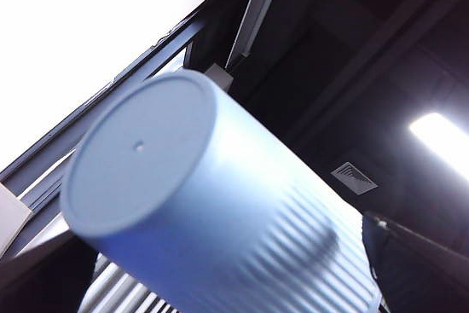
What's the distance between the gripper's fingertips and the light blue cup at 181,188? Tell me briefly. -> Measured from the fingertips, the light blue cup at 181,188 is 0.042 metres away.
